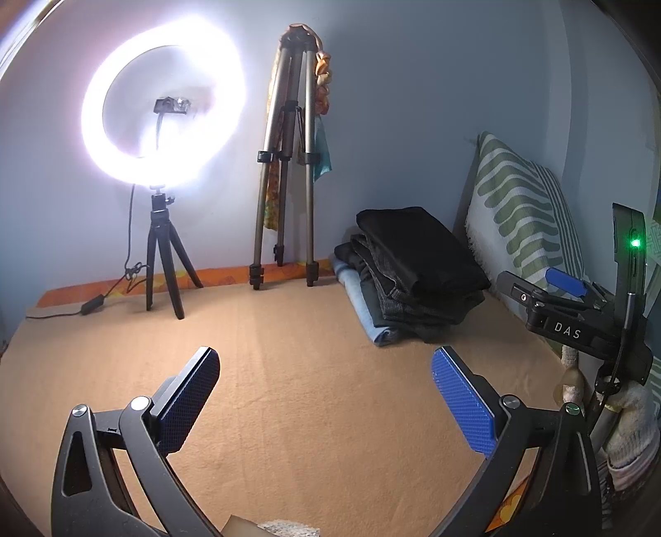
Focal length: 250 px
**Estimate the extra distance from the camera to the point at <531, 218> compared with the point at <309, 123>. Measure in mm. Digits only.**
128

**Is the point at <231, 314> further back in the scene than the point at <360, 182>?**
no

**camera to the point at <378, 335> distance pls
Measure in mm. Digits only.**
352

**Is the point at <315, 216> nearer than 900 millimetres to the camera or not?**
yes

